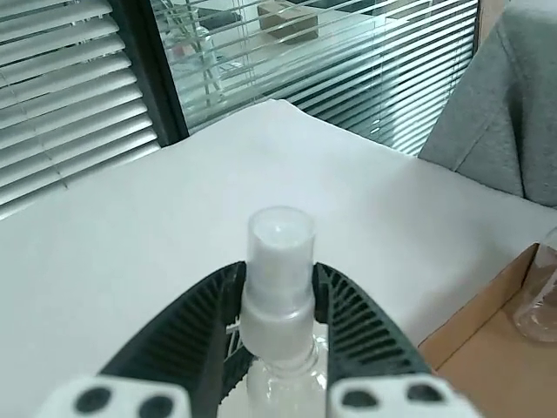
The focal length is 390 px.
- true distance the point at x=110, y=84 to the point at x=520, y=16: 19.6 inches
- true distance the point at x=265, y=306 to the point at x=55, y=313: 13.3 inches
- true distance the point at x=53, y=111 to the point at x=143, y=271: 11.2 inches
